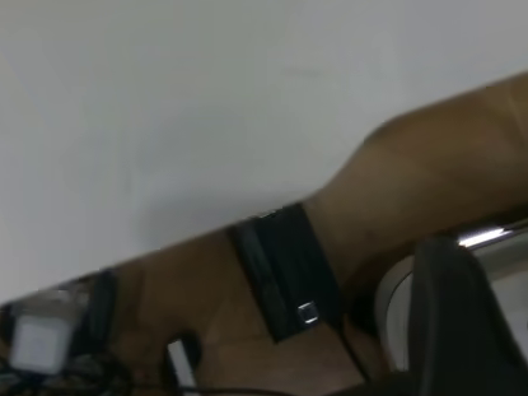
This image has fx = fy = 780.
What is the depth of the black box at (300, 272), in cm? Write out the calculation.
Real size ≈ 11.9 cm
Endpoints: (254, 292), (328, 261)
Size in the image = √((328 − 254)² + (292 − 261)²) = 80 px
Distance from the camera = focal length × real size ÷ size in the image = 780 × 11.9 ÷ 80 = 116.0 cm
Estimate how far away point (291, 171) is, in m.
0.412
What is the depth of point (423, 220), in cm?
124.0
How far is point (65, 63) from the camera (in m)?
0.414
